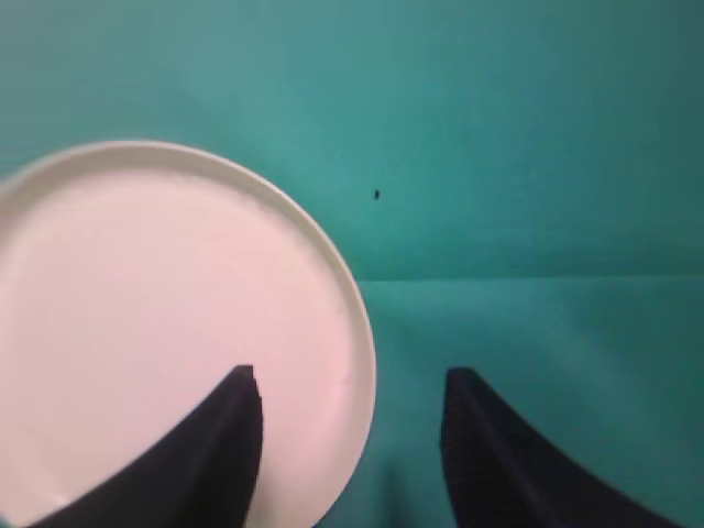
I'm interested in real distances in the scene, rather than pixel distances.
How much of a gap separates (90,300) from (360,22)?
191mm

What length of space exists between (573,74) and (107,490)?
0.852 ft

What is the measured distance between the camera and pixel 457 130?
0.870 ft

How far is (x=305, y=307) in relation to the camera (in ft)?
0.90

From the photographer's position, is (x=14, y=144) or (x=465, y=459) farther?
(x=14, y=144)

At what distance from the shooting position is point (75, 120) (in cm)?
26.6

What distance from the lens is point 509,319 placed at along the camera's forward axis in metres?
0.28

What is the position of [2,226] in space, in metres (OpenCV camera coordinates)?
(-0.174, -0.009, 0.269)

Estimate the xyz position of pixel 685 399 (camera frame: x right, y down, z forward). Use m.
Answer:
(0.168, 0.079, 0.275)

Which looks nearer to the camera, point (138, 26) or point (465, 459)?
point (465, 459)

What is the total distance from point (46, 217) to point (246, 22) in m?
0.14

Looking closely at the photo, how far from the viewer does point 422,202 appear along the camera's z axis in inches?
10.63

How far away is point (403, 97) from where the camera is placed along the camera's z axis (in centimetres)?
26.3

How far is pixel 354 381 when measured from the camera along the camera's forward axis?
274 mm

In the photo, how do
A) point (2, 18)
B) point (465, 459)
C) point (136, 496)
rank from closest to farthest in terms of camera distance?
point (136, 496)
point (465, 459)
point (2, 18)

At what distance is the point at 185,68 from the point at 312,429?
191mm

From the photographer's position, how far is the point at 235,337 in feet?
0.91

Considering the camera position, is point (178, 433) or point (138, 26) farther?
point (138, 26)

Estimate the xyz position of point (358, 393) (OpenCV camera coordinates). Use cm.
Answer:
(0.2, 7.6, 27.4)

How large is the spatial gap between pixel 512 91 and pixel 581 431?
0.17 m

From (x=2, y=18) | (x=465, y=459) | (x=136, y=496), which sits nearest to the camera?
(x=136, y=496)

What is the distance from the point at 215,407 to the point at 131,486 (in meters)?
0.02

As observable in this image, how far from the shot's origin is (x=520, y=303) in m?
0.27
